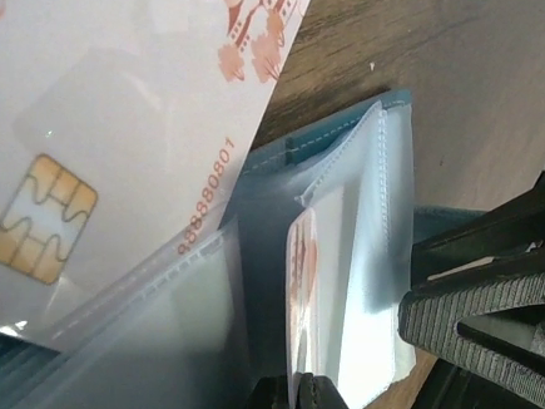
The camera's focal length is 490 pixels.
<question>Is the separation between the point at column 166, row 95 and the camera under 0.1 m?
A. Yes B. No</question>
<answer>A. Yes</answer>
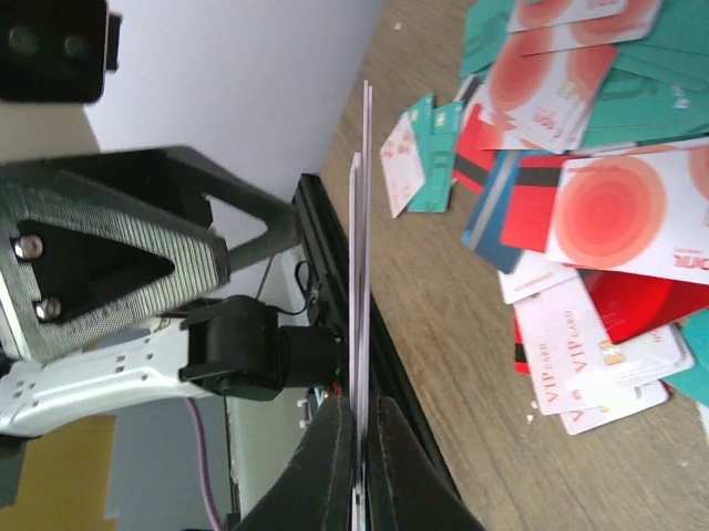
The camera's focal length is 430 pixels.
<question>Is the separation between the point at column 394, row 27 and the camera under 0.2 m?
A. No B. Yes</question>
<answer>A. No</answer>
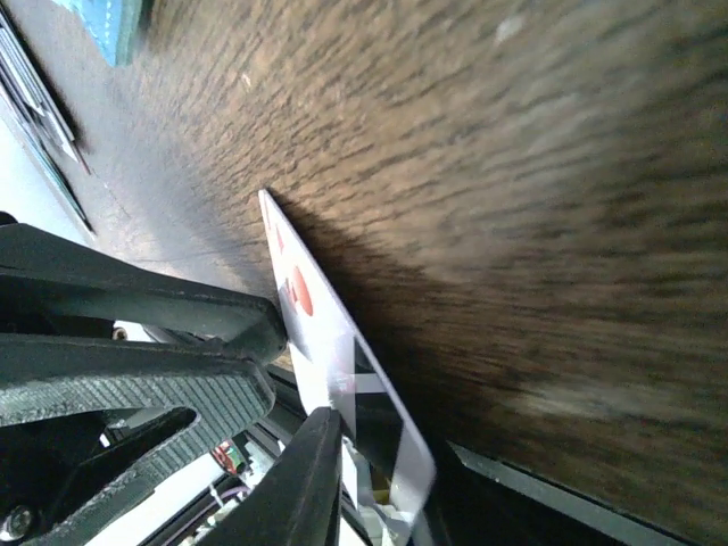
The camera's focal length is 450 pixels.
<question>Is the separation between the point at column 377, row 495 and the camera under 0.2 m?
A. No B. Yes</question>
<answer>B. Yes</answer>
